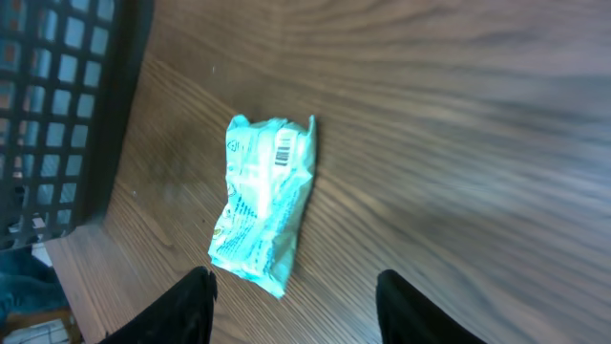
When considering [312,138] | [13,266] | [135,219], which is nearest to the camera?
[312,138]

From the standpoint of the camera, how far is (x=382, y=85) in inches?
7.77

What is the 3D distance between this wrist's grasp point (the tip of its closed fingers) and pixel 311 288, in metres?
0.139

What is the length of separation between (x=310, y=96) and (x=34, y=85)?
276 mm

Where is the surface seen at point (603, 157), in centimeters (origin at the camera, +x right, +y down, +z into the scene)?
(13.4, -0.6, 13.7)

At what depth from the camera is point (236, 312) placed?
27.0 cm

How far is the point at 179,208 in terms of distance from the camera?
0.321 metres

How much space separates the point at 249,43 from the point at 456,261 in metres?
0.228

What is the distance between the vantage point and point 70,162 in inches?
13.95

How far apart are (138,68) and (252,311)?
31.3 centimetres

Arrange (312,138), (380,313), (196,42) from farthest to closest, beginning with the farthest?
1. (196,42)
2. (312,138)
3. (380,313)

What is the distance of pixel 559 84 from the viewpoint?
0.146 m

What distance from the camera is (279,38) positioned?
0.247 meters

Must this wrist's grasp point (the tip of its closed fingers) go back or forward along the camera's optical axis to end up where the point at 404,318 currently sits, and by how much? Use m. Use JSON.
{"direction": "back", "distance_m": 0.024}

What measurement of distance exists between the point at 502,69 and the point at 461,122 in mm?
33

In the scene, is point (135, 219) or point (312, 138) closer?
point (312, 138)

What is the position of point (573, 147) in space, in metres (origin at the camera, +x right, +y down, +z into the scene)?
(0.126, -0.011, 0.143)

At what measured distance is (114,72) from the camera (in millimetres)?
353

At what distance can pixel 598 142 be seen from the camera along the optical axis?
0.452 ft

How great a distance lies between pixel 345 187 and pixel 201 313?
5.60 inches

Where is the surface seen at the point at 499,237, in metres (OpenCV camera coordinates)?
(0.102, 0.034, 0.158)

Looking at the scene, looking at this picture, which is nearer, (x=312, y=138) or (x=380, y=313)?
(x=380, y=313)

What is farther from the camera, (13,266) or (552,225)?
(13,266)

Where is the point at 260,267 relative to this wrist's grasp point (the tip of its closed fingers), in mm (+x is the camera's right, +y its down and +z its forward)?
(-28, 30, 112)

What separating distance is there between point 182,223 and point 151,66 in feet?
0.619

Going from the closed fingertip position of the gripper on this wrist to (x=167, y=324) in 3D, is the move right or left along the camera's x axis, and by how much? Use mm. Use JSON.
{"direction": "left", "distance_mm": 27}

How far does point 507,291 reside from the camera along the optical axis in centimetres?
15.6
